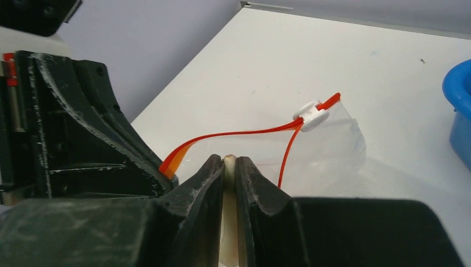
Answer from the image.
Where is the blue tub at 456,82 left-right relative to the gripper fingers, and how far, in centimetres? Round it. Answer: right: 25 cm
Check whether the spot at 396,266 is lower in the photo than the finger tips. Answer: yes
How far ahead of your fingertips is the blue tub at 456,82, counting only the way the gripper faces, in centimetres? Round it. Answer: about 13 cm
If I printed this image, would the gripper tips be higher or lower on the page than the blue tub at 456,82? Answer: lower
